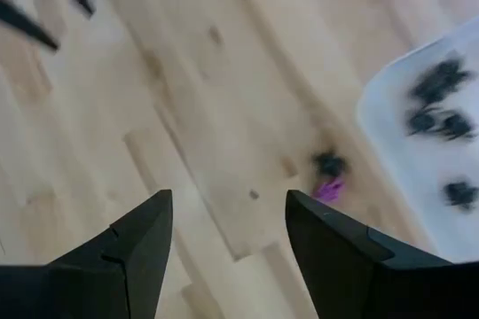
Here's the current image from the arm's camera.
The lateral shift required before the jaws line up with the small purple trinket at (327, 193) is 9.1 centimeters right.
To be in line with the tiny black plastic spider trinket at (461, 193), the fingertips should slide 19.7 centimeters right.
The approach depth from the fingertips to the tiny black plastic spider trinket at (461, 193) is about 11.2 centimeters.
Ignoring sideways offset, the small purple trinket at (327, 193) is ahead of the fingertips along the gripper's axis by 12.0 centimeters.
